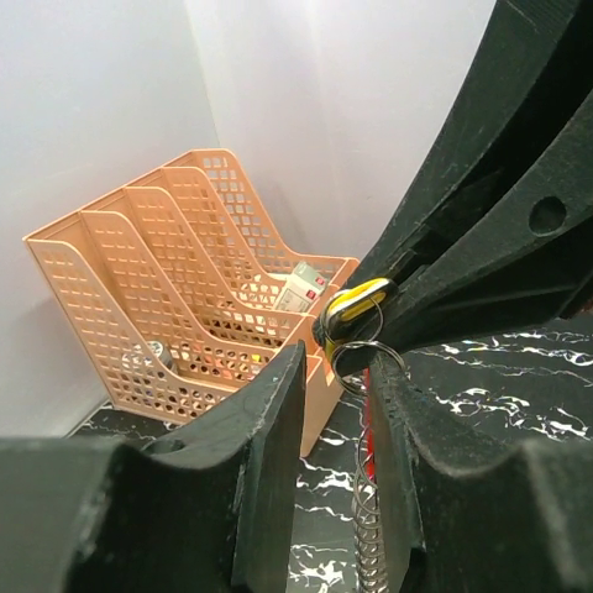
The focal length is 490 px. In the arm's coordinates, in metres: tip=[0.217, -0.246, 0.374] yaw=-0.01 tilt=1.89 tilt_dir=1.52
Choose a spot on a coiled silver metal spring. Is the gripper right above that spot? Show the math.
Coiled silver metal spring: pixel (370, 550)
Going straight down, the gripper lands at: (334, 361)
Gap right in the picture: about -0.017 m (measured parallel to the ground, though from here the point appears right of the landing spot)
Gap up in the picture: about 0.155 m (measured parallel to the ground, though from here the point appears below the landing spot)
Picture right, in the arm's axes = (cos(yaw), sin(yaw)) = (cos(-0.01), sin(-0.01)) = (1.000, -0.010)
Picture up, in the arm's axes = (-sin(yaw), cos(yaw)) = (0.010, 1.000)
Move = gap right * picture right + gap up * picture up = -0.017 * (1.000, -0.010) + 0.155 * (0.010, 1.000) = (-0.015, 0.155) m
Target = tip + move = (0.217, -0.246) + (-0.015, 0.155) = (0.202, -0.091) m
Distance to move = sqrt((-0.015)^2 + 0.155^2) = 0.156 m
Lined up (within 0.02 m)? 0.156 >= 0.02, so no
